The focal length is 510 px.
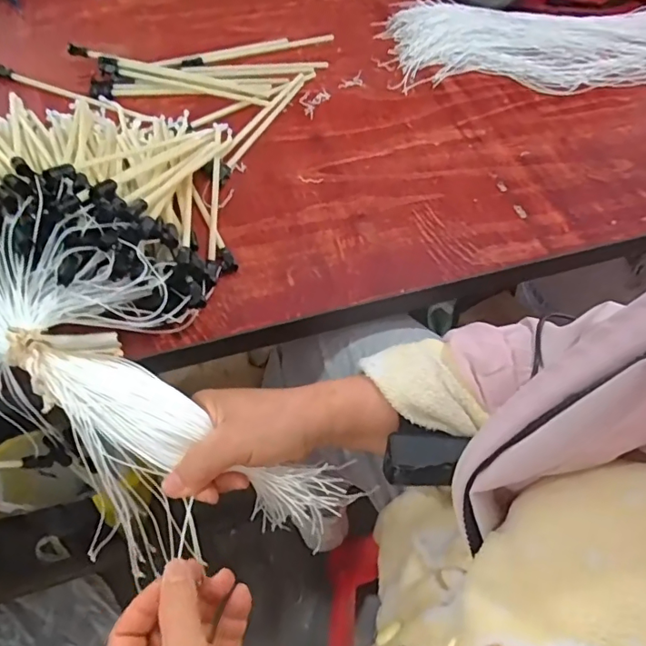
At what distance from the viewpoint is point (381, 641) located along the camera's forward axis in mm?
334

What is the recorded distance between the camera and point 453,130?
1.939ft

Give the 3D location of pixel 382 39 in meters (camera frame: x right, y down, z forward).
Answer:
(0.078, -0.369, 0.692)

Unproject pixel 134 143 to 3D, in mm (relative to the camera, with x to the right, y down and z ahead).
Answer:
(-182, -172, 506)

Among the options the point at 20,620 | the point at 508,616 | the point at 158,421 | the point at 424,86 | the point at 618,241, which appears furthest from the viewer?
the point at 20,620

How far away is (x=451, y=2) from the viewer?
2.328ft

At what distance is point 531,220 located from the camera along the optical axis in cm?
51.4

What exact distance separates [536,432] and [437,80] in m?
0.544

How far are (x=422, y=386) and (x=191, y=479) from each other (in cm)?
16.8

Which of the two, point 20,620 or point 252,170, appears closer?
point 252,170

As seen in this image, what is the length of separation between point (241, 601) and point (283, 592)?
62.2 cm

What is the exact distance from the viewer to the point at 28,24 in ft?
2.187

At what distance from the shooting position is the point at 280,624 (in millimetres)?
839

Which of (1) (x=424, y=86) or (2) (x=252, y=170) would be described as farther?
(1) (x=424, y=86)

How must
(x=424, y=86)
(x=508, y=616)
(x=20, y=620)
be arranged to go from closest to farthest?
(x=508, y=616), (x=424, y=86), (x=20, y=620)

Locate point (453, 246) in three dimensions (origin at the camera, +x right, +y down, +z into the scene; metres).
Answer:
(0.124, -0.070, 0.487)

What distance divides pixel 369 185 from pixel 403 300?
142mm

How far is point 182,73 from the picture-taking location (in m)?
0.600

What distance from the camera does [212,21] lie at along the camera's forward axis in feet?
2.310

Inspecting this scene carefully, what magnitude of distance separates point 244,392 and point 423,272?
20.6 centimetres

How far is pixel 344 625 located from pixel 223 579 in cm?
54.5

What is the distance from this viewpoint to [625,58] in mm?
694
